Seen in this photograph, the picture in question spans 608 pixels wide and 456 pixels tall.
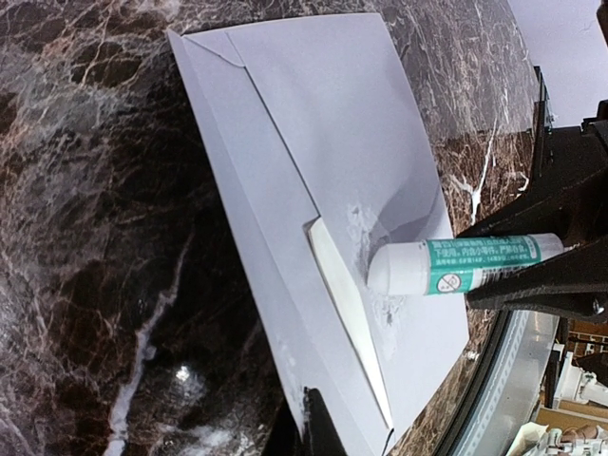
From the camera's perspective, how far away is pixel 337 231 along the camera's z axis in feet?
0.40

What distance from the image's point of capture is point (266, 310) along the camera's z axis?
103 millimetres

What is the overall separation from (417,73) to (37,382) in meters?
0.21

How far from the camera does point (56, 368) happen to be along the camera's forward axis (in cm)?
6.5

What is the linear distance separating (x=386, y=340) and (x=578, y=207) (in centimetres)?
10.5

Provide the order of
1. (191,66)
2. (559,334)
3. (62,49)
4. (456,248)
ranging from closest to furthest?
(62,49) → (191,66) → (456,248) → (559,334)

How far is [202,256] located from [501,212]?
115 millimetres

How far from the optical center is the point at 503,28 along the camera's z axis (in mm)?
296

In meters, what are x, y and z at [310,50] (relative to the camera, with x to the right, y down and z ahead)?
(0.005, -0.069, 0.113)

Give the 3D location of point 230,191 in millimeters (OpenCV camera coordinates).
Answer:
(-20, -11, 96)

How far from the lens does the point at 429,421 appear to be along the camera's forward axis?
18.5cm

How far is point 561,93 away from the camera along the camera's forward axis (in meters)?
0.46

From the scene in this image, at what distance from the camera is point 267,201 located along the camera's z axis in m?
0.10

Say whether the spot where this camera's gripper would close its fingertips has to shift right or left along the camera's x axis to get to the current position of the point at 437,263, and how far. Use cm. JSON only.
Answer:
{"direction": "right", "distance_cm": 5.1}

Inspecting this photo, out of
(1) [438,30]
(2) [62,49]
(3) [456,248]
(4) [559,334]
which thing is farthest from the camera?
(4) [559,334]

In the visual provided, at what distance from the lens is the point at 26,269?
62mm

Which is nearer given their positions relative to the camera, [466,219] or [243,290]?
[243,290]

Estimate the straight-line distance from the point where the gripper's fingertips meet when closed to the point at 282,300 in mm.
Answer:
34

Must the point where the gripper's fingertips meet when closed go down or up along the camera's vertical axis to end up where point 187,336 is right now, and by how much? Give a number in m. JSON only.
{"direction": "up", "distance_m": 0.022}

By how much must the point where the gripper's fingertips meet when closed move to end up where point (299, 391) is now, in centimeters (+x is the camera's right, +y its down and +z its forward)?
(-0.1, 0.2, 1.2)

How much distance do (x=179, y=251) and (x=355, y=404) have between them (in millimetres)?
105

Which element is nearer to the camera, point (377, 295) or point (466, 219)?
point (377, 295)

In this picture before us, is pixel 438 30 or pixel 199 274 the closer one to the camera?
pixel 199 274

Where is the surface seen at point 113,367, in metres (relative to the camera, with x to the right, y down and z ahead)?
(-0.050, 0.038, 0.075)

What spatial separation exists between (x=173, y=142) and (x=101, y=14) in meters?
0.05

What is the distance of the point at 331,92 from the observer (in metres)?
0.12

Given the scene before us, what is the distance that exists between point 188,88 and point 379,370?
0.462 ft
